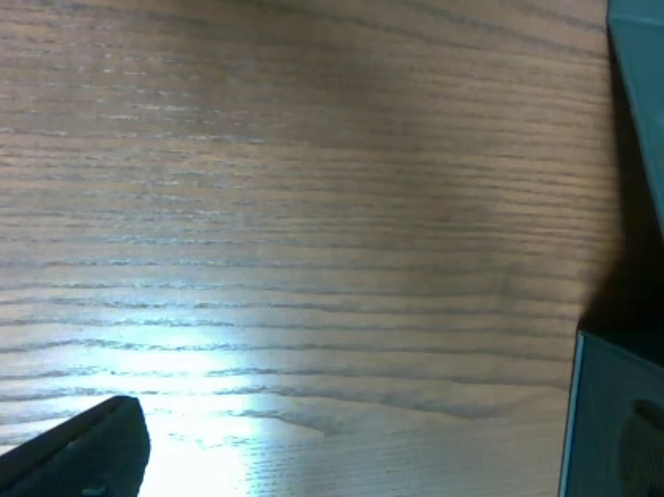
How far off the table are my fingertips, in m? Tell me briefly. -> The tips are 0.149 metres up.
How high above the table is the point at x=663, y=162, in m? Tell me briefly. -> It's 0.039 metres up.
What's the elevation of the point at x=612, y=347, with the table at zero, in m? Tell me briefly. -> It's 0.029 metres up.
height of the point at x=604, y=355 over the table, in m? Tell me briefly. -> Its height is 0.024 metres.
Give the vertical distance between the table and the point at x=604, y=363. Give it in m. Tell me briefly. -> Its height is 0.024 metres.
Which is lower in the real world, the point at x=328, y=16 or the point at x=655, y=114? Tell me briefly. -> The point at x=328, y=16 is lower.
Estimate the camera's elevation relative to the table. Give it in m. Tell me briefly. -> It's 0.235 metres up.
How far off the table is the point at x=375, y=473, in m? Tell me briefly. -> Its height is 0.000 metres.
